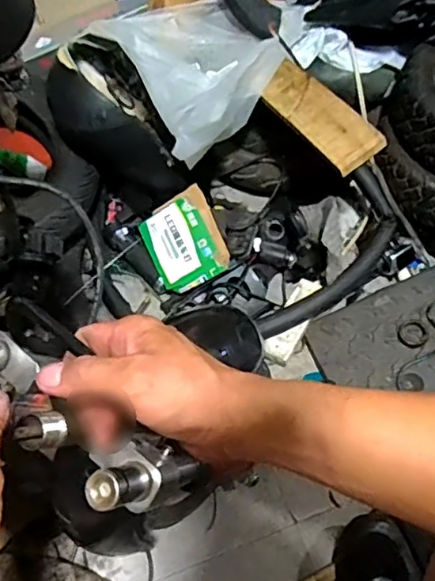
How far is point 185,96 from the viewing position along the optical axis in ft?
2.680

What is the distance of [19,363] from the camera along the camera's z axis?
1.587ft

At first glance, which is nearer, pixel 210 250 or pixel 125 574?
pixel 125 574

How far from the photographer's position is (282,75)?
2.860ft

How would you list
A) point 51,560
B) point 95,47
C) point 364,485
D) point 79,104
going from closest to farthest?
point 364,485, point 51,560, point 79,104, point 95,47

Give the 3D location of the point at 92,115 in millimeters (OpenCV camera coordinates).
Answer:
(-172, -241, 813)

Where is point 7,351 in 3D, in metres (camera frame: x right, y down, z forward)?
(-0.174, 0.051, 0.475)

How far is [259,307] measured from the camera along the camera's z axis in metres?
0.894

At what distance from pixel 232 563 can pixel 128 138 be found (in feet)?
1.986

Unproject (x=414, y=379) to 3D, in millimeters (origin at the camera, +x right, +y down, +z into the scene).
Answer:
(284, 128, 829)

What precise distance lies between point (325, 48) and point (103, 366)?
73.6cm

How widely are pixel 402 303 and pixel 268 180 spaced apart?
0.296 metres

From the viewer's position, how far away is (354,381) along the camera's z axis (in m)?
0.842

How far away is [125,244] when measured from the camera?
3.018ft

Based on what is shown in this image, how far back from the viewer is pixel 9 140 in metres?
1.036

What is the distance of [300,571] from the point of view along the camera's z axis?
0.734 m

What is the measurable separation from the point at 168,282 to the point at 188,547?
377 mm

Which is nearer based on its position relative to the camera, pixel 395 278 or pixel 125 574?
pixel 125 574

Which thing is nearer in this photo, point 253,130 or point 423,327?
point 423,327

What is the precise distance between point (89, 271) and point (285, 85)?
40.2cm

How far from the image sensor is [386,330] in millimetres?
857

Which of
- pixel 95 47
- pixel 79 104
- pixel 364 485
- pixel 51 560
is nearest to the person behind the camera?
pixel 364 485

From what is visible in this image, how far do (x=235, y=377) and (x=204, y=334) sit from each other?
0.228 m
